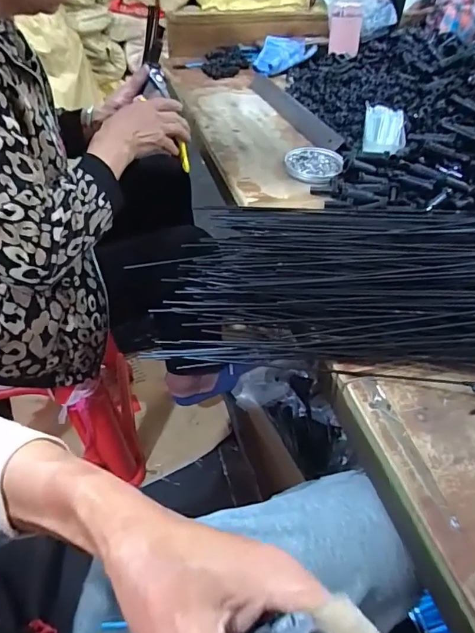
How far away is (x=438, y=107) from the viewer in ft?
2.315

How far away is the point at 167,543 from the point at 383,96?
820 millimetres

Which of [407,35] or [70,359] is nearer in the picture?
[70,359]

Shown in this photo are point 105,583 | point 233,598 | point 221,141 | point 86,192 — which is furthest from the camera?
point 221,141

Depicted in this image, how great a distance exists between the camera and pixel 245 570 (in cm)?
19.9

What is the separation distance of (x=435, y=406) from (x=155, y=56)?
69.3 centimetres

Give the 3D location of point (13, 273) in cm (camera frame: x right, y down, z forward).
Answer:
(-25.9, -5.0, 51.8)

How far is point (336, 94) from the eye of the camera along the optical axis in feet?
2.666

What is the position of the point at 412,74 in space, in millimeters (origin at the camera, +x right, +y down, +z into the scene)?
(314, -437, 788)

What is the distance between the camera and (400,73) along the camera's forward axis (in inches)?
31.51

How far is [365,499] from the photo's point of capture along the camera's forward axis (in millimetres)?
402

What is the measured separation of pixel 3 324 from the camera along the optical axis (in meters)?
0.617

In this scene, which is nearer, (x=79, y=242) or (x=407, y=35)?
(x=79, y=242)

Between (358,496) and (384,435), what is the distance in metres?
0.068

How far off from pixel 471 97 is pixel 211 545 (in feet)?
2.491

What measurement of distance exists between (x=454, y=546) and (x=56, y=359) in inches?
23.06

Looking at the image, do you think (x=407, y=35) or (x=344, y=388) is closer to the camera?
(x=344, y=388)

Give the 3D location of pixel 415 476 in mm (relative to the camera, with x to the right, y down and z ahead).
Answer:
(138, 124, 353)

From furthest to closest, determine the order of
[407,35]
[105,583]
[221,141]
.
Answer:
[407,35] → [221,141] → [105,583]

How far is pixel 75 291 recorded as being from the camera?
0.651 meters

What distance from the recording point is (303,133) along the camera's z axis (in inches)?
29.51

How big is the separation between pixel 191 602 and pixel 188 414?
1.027 meters

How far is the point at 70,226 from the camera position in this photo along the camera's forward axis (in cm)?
54.2
